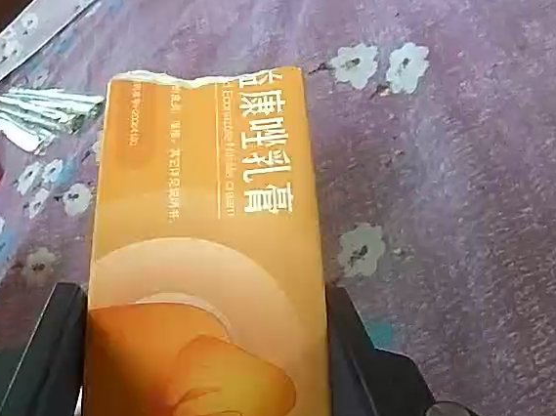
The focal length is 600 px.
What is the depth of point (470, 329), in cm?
15.3
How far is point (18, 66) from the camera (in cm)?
55.6
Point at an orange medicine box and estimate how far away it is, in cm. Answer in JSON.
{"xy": [203, 392], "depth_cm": 9.5}
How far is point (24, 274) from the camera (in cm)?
31.9
